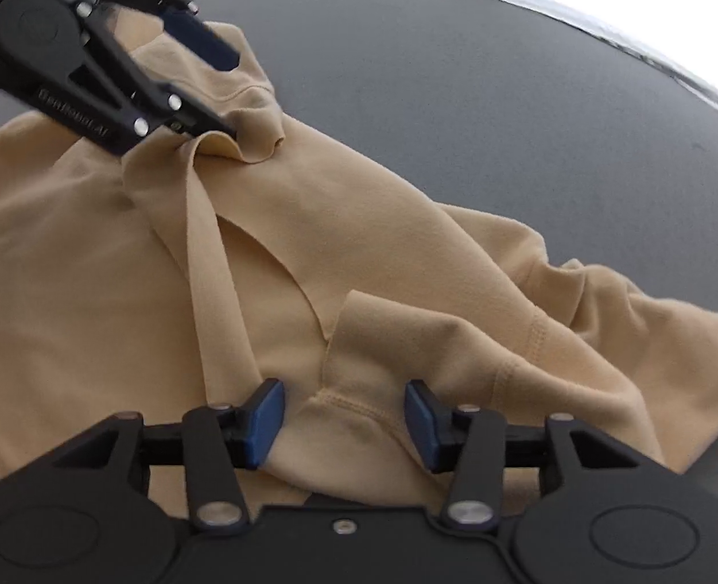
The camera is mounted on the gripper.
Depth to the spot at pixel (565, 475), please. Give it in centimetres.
6.4 cm

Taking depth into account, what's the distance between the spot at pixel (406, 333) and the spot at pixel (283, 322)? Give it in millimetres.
47 mm

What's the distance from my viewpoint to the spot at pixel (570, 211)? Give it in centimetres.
24.7 cm

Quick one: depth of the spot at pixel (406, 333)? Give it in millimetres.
134 mm

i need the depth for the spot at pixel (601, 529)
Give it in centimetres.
4.8 cm

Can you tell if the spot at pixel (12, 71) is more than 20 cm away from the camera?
Nope

